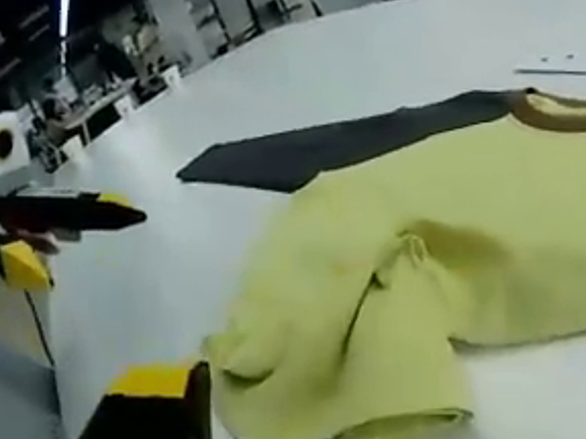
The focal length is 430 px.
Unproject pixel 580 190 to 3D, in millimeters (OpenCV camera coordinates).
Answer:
(173, -15, 219)

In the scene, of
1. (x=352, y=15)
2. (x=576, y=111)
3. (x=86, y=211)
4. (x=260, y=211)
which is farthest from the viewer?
(x=352, y=15)

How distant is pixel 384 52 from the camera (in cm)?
66.7

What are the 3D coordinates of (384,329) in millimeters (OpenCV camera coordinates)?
(40, 51, 192)

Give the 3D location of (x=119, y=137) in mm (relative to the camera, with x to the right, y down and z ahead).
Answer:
(-548, -222, 1231)

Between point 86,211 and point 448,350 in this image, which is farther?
point 86,211

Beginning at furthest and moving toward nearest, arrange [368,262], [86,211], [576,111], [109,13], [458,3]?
[109,13] → [458,3] → [86,211] → [576,111] → [368,262]

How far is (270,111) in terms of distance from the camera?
0.67m

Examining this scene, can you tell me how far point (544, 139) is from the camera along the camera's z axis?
0.909ft

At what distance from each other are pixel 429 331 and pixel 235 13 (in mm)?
6080

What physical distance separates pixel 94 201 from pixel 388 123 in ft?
0.98

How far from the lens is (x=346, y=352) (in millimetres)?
195

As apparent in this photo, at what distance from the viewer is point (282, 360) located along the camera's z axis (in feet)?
0.67

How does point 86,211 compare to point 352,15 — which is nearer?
point 86,211

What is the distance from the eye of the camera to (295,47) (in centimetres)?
104.9

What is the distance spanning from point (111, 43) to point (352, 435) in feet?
20.47

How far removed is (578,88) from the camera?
314 millimetres

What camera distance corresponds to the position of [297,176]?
425 mm

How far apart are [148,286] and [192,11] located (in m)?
6.16

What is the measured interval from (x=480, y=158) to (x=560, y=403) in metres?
0.21

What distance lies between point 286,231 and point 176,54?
618.5 cm

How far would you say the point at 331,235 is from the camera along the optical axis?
1.023ft

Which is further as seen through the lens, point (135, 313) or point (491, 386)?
point (135, 313)
